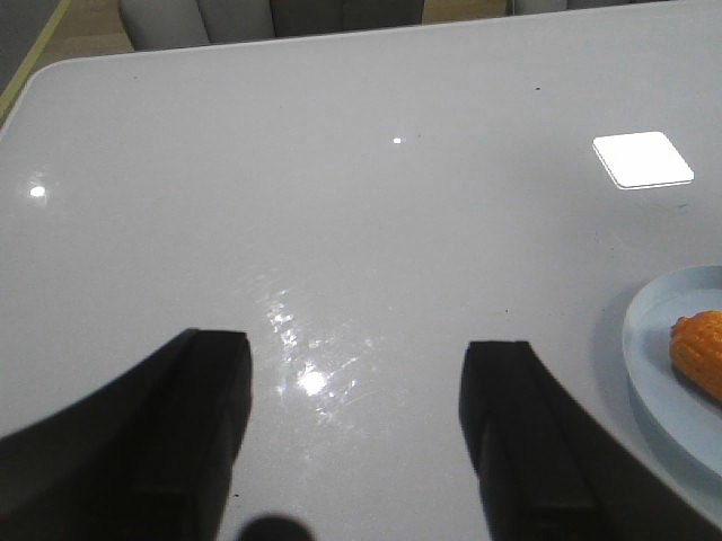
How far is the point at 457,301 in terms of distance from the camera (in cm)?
44.9

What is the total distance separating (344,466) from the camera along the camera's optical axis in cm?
36.3

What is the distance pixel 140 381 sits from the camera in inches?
3.59

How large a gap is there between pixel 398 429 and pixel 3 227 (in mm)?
425

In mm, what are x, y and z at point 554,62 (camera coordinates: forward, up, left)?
(691, 227, -239)

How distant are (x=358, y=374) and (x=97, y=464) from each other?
13.48 inches

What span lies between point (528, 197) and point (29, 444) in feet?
1.649

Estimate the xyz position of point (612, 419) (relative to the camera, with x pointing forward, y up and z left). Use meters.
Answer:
(0.377, -0.118, -0.169)

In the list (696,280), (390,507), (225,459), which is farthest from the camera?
(696,280)

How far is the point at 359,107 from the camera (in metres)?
0.644

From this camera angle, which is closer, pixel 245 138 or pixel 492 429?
pixel 492 429

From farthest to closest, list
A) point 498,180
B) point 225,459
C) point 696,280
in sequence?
point 498,180 > point 696,280 > point 225,459

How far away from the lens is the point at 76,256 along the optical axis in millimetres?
503

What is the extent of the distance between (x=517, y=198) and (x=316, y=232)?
19.3cm

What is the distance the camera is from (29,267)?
1.627 ft

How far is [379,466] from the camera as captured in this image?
362 mm

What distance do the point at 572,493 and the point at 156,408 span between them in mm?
63

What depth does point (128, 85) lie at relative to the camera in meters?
0.701

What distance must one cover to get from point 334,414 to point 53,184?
396mm

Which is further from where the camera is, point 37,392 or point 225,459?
point 37,392

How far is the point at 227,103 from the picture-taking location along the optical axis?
66.4 centimetres

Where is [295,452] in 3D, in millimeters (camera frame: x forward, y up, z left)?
(370, -138, 44)

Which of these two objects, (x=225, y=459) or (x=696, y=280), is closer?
(x=225, y=459)
